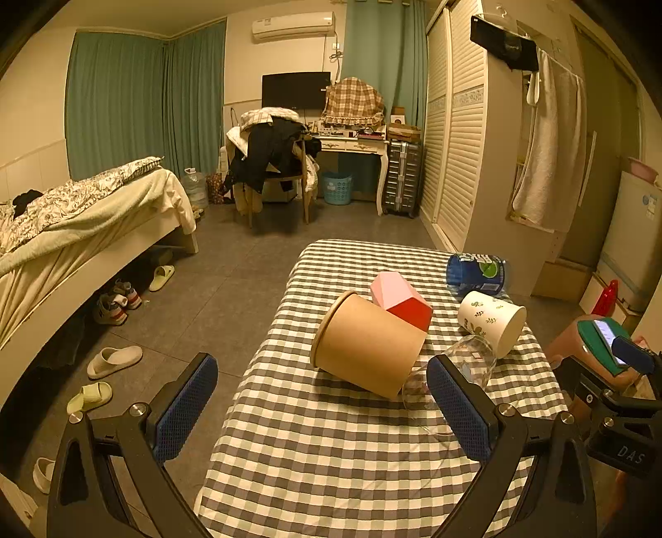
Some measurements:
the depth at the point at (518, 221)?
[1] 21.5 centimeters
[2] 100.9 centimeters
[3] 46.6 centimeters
[2] 100.9 centimeters
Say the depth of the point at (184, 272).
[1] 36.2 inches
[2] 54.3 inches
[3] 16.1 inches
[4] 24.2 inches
[2] 54.3 inches
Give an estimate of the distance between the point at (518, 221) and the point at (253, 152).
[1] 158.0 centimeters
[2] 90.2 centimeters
[1] 158.0 centimeters
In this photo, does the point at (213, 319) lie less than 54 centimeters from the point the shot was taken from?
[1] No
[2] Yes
[1] No
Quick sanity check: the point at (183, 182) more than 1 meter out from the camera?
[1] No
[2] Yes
[2] Yes
